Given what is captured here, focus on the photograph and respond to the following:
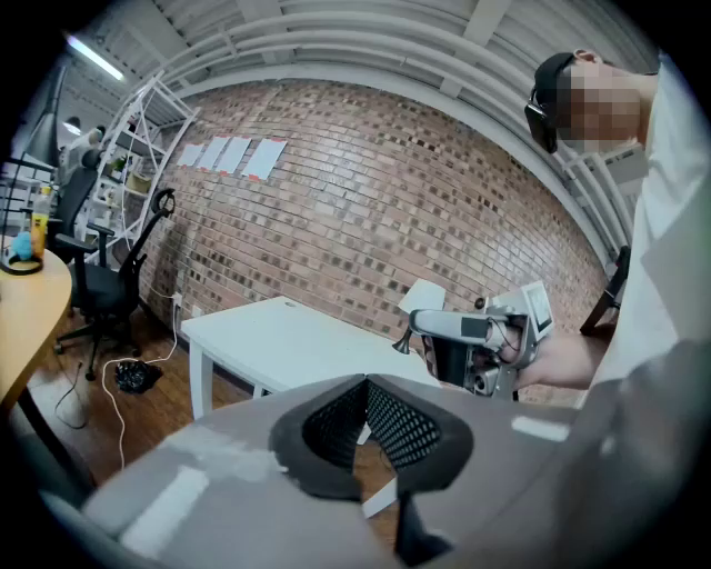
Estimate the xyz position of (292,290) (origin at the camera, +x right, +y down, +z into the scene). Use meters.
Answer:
(-0.380, 0.005, 0.898)

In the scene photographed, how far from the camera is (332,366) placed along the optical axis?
17.74 inches

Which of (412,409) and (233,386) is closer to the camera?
(412,409)

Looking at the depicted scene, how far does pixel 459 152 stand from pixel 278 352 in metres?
1.453

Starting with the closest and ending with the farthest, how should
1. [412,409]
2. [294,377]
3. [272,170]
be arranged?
1. [412,409]
2. [294,377]
3. [272,170]

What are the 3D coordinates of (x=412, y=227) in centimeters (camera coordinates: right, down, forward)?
(28.4, -34.4, 87.2)

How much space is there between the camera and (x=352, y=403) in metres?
0.092

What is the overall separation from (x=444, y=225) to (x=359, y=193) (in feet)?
1.688

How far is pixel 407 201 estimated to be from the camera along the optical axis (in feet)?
2.835

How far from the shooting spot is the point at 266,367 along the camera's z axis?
33.2 centimetres

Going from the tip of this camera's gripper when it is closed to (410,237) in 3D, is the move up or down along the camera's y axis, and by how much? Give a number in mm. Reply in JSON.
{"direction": "up", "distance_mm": 340}

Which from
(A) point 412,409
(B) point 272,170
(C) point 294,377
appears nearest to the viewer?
(A) point 412,409

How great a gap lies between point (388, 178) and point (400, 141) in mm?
305

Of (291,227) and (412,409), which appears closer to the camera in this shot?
(412,409)

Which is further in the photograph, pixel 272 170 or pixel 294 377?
pixel 272 170

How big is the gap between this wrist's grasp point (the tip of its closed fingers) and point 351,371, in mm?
396

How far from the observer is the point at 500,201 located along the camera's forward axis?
85.2cm

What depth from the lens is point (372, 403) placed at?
0.323ft

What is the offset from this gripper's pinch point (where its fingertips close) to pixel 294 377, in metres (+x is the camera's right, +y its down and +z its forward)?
(-0.158, 0.146, 0.235)

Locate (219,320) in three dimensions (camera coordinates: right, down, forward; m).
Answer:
(-0.410, 0.089, 0.400)

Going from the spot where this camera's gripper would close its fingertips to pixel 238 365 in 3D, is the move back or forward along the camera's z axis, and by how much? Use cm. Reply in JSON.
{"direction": "forward", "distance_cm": 19.6}

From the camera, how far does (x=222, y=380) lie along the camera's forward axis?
882 millimetres

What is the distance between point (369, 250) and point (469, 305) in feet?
2.179

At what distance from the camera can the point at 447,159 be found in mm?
844

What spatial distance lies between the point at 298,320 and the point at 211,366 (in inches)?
13.98

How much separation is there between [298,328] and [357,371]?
0.274 meters

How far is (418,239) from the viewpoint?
876 millimetres
